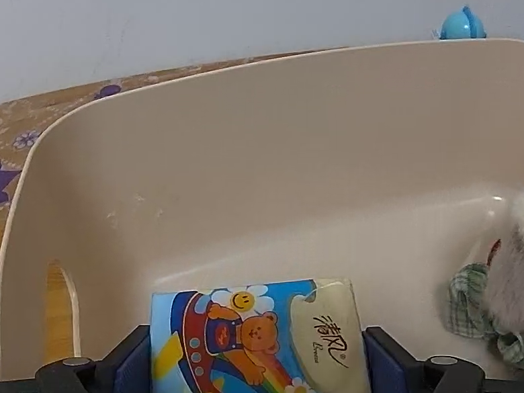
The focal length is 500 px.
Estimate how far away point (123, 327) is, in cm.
25.4
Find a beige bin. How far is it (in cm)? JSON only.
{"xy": [377, 166], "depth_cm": 29.2}
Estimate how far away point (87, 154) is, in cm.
22.8
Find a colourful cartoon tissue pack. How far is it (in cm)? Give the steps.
Position in the image: (269, 360)
Endpoints: (152, 373), (364, 354)
Apparent size = √((364 - 152)² + (373 - 354)²) = 213 px
True size ≈ 5.9 cm
Depth = focal length · true size / apparent size = 500 · 5.9 / 213 = 13.8 cm
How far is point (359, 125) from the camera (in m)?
0.272
